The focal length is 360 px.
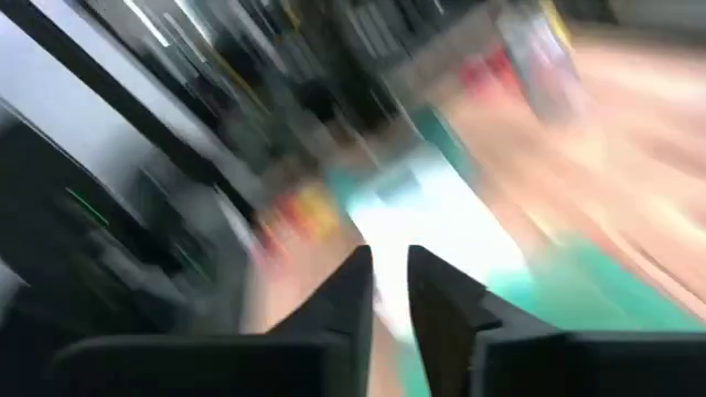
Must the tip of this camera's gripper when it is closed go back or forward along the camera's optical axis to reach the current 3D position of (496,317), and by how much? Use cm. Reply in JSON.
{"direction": "back", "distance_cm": 4.6}

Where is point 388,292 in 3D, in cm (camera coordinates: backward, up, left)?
(-39.8, -10.4, -3.2)

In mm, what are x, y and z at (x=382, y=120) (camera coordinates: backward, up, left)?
(-707, 155, -43)

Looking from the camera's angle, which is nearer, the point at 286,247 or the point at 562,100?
the point at 562,100

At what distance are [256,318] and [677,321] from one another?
487 mm

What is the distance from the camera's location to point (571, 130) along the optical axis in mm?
422

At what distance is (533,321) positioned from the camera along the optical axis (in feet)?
0.205

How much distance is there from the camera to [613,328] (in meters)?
0.273

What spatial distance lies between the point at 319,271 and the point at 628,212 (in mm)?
377

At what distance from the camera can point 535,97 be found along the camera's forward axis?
19.25 inches

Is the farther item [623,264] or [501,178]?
[501,178]

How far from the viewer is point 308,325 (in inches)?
2.38

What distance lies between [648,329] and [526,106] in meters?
0.326

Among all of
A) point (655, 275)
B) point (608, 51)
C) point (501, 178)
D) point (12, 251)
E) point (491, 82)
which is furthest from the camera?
point (12, 251)

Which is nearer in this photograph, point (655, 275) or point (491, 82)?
point (655, 275)

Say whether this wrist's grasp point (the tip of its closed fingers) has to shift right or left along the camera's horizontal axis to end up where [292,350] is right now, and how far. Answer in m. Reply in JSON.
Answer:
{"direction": "left", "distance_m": 0.017}

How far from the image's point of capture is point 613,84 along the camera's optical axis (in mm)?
431

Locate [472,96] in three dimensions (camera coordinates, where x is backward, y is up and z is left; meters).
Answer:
(-0.587, 0.169, -0.184)

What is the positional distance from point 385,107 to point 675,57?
1.497 ft

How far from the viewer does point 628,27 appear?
0.478 meters

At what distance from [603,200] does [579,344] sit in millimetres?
378

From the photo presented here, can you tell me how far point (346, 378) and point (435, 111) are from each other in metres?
0.615

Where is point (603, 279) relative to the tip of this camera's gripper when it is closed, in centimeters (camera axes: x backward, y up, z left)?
(-19.1, -5.0, -19.5)

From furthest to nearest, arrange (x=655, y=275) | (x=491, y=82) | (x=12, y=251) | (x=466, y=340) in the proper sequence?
1. (x=12, y=251)
2. (x=491, y=82)
3. (x=655, y=275)
4. (x=466, y=340)

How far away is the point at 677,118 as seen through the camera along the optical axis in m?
0.354

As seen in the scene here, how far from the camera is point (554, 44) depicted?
44.5cm

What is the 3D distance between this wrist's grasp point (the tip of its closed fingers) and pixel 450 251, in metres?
0.305
